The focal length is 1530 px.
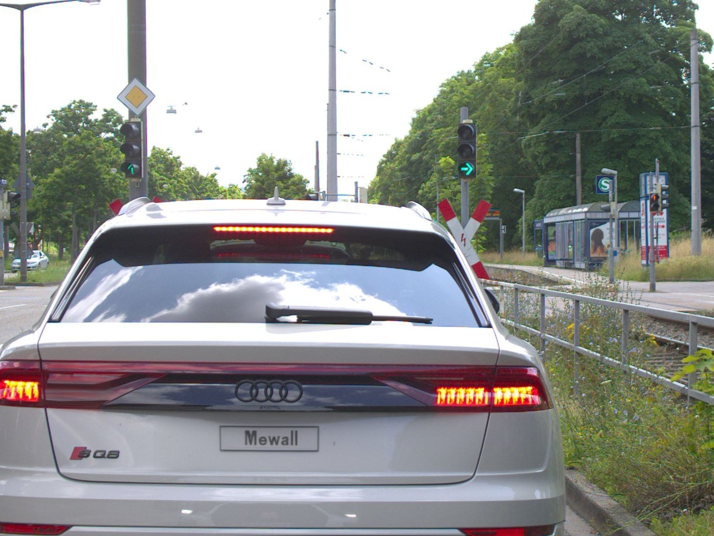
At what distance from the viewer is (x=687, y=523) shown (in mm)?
7622

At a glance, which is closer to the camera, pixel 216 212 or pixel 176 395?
pixel 176 395

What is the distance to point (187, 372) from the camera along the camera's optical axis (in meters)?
4.52

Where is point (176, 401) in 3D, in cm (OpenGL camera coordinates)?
(-54, -40, -459)

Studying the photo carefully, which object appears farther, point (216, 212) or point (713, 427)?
point (713, 427)

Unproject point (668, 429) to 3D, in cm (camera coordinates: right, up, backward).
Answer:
(166, -86, -817)

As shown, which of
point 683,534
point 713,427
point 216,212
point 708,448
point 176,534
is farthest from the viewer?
point 713,427

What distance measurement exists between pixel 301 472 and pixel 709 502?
3.85 meters

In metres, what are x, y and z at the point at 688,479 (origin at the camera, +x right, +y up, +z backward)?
(1.69, -1.07, -7.78)

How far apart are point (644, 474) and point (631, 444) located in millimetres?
162

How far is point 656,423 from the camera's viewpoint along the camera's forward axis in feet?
26.8

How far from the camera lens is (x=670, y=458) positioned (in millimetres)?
8575

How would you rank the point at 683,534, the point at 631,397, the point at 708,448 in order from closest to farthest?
the point at 683,534
the point at 708,448
the point at 631,397

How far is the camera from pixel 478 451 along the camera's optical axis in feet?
15.0

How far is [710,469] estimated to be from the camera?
7.90 metres

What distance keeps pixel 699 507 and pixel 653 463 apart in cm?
36

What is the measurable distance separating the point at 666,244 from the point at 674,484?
156 ft

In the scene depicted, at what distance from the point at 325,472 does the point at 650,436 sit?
13.8ft

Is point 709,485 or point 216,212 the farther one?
point 709,485

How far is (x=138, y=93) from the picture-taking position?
22.1m

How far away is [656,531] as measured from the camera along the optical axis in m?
7.65

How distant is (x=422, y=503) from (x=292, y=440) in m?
0.42

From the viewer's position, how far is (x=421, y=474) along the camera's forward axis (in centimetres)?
453
